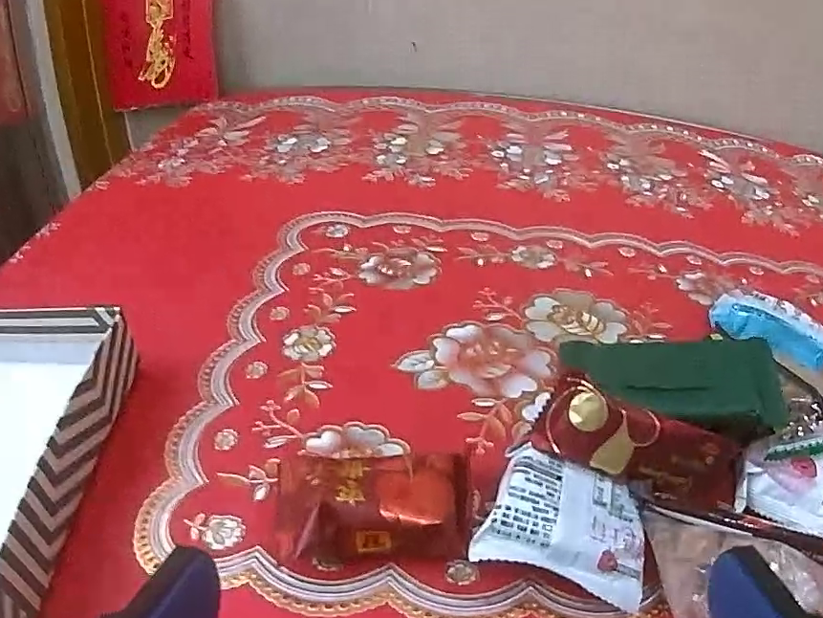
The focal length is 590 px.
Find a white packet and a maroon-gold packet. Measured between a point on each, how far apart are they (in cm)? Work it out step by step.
White packet: at (557, 515), depth ≈ 20.0 cm
Maroon-gold packet: at (345, 510), depth ≈ 19.7 cm
Difference across the image ≈ 7.4 cm
Depth difference = 20.0 - 19.7 = 0.3 cm
Total distance = √(difference across the image² + depth difference²) = √(7.4² + 0.3²) = 7.4 cm
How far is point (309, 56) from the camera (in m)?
0.61
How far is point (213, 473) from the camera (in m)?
0.23
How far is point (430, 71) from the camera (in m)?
0.62
